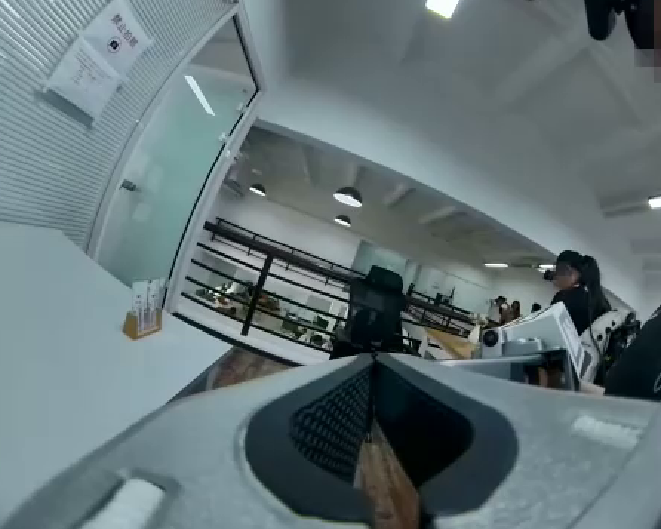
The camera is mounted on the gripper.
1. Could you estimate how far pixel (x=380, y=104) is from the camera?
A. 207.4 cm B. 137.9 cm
A
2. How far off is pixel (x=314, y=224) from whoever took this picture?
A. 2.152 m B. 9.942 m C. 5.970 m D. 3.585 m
C
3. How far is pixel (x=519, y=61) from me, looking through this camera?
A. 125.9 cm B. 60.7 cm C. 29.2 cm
A
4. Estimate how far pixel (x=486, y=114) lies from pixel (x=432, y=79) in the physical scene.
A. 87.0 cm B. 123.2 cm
A
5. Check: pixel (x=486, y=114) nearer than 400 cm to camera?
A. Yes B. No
A
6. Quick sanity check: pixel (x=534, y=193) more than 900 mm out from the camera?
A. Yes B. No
A
